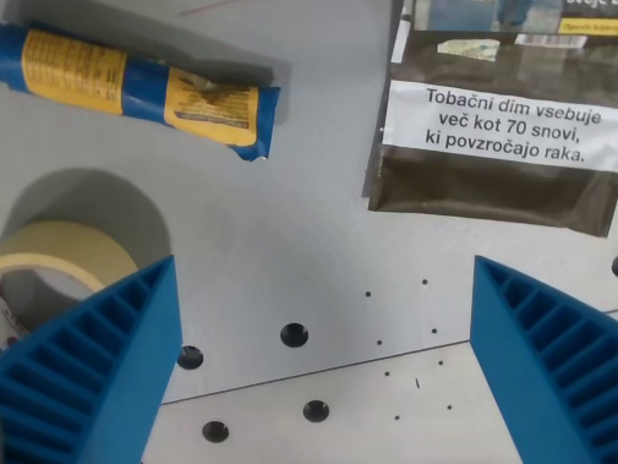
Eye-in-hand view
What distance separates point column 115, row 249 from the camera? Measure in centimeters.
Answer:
44.3
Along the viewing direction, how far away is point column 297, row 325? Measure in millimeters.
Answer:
471
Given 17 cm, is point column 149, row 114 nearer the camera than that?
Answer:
No.
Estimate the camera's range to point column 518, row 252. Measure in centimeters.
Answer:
45.0
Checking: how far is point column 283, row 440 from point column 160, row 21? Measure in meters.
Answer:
0.281
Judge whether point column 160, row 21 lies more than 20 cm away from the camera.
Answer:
Yes.
